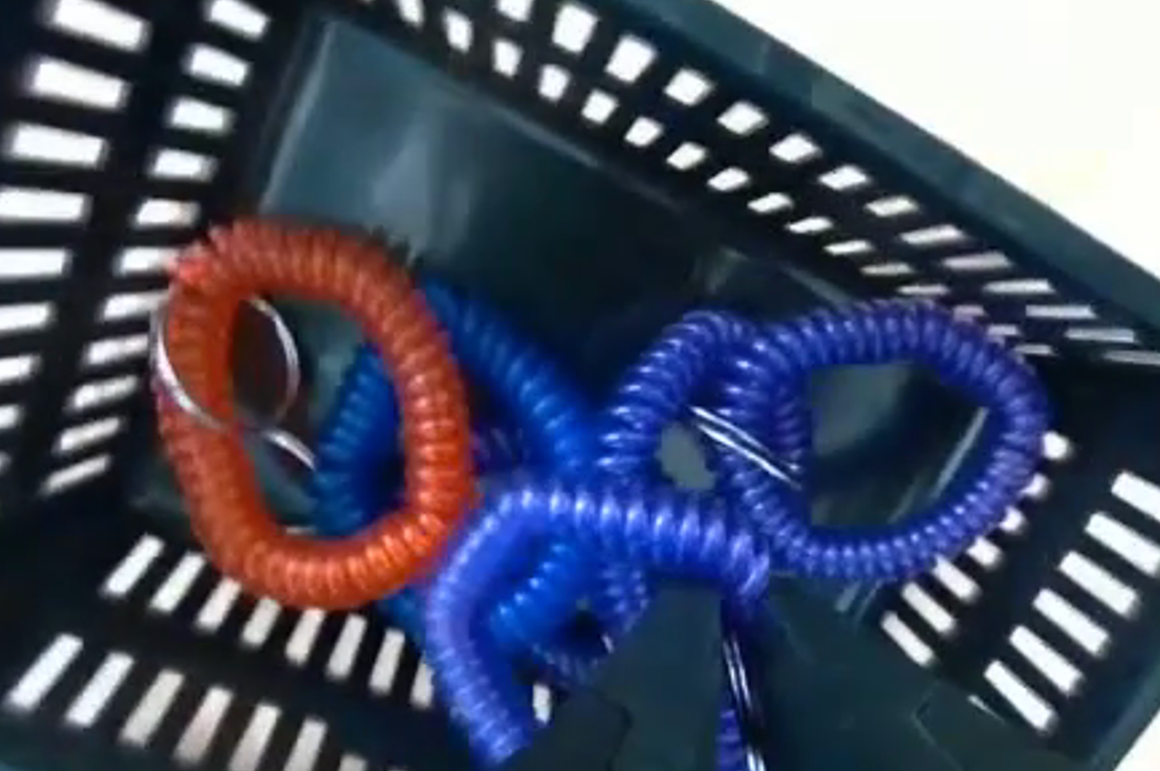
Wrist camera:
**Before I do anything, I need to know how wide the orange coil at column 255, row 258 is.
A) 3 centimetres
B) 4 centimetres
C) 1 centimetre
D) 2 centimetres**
B

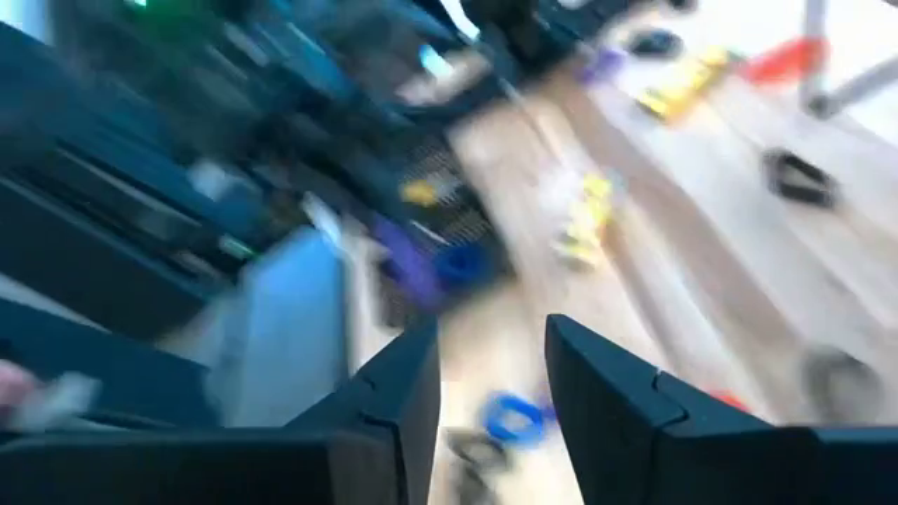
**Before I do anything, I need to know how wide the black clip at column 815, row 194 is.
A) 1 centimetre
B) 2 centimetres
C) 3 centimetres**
C

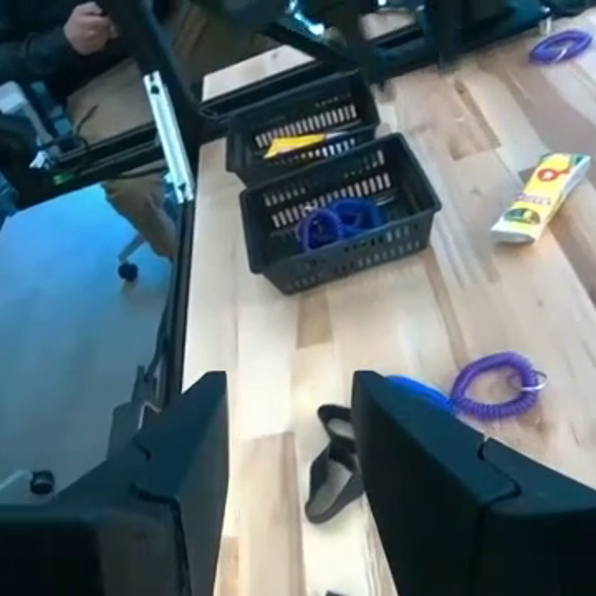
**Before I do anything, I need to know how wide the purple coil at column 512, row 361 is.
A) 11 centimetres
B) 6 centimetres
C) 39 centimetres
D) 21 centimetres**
B

